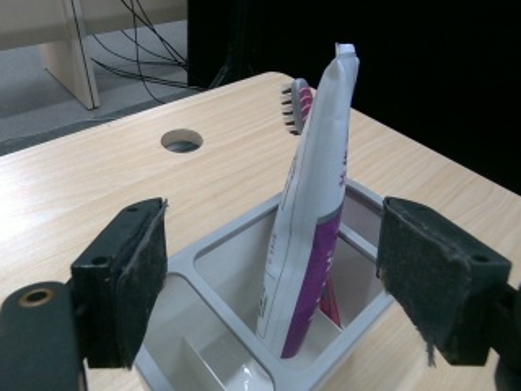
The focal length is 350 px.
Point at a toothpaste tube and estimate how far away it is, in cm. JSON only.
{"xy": [310, 210], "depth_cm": 16.2}
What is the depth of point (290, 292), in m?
0.186
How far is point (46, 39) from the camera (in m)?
1.318
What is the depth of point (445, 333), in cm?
7.1
